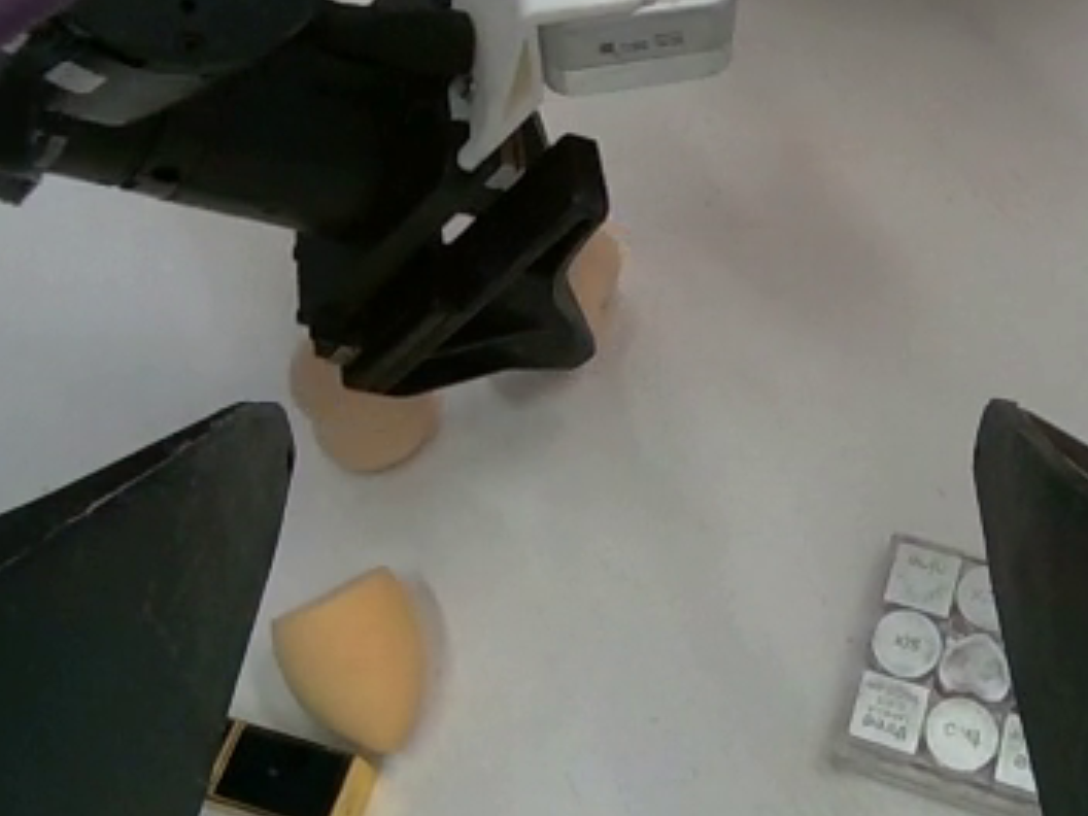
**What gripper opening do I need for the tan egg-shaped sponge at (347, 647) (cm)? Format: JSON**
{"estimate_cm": 3.7}

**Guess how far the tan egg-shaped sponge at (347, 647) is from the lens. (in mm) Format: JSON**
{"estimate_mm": 340}

